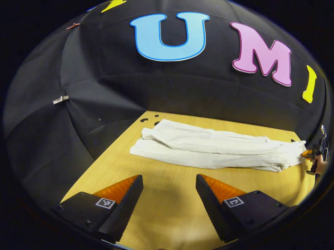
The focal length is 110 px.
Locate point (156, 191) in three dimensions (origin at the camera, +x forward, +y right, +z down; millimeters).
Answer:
(255, -29, 209)

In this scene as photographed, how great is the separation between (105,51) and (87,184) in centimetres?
67.7

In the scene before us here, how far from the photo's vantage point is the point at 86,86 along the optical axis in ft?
1.682

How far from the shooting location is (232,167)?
0.310 meters

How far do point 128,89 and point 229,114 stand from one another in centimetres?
58.0

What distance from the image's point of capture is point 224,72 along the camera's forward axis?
37.0 cm

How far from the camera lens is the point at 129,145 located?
43.3cm

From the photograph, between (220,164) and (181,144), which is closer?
(220,164)

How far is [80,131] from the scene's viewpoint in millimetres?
580

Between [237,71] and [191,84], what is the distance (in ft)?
0.712

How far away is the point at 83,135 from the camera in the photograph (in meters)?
0.596

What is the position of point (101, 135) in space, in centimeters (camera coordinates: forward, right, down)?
(66.2, -44.7, 7.7)

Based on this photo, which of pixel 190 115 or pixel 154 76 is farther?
pixel 190 115

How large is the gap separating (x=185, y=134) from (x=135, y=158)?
0.783ft

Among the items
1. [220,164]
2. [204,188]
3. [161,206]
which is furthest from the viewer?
[220,164]

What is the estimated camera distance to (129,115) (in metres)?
0.693

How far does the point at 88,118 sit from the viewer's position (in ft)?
1.921

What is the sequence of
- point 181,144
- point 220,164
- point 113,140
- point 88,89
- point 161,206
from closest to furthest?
point 161,206, point 220,164, point 181,144, point 88,89, point 113,140

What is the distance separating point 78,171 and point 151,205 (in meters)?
0.817

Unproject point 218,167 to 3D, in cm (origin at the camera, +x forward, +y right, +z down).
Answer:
(31.6, 17.1, 16.0)

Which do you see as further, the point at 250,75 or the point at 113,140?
the point at 113,140

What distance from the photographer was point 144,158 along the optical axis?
1.218 feet

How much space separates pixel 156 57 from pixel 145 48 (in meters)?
0.071
